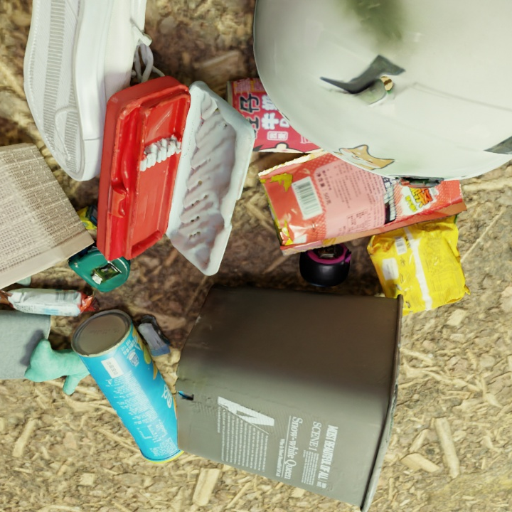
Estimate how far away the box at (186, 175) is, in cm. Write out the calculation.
Edge pixels: (201, 81), (201, 272)
Actual size across the view ≈ 17.4 cm
Apparent size = 272 - 81 = 191 px
Focal length ≈ 650 px
Distance from the camera = focal length * actual size / apparent size = 650 * 17.4 / 191 = 59.2 cm
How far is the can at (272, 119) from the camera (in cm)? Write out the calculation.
Edge pixels: (230, 81), (293, 153)
Actual size across the view ≈ 8.8 cm
Apparent size = sqrt((293 - 230)^2 + (153 - 81)^2) = 96 px
Distance from the camera = focal length * actual size / apparent size = 650 * 8.8 / 96 = 59.6 cm
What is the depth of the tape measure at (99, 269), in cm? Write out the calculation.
Edge pixels: (70, 258), (126, 281)
Actual size across the view ≈ 6.5 cm
Apparent size = sqrt((126 - 70)^2 + (281 - 258)^2) = 61 px
Distance from the camera = focal length * actual size / apparent size = 650 * 6.5 / 61 = 69.3 cm
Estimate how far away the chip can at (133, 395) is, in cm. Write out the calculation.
Edge pixels: (90, 316), (181, 454)
Actual size across the view ≈ 20.0 cm
Apparent size = sqrt((181 - 90)^2 + (454 - 316)^2) = 165 px
Distance from the camera = focal length * actual size / apparent size = 650 * 20.0 / 165 = 78.8 cm
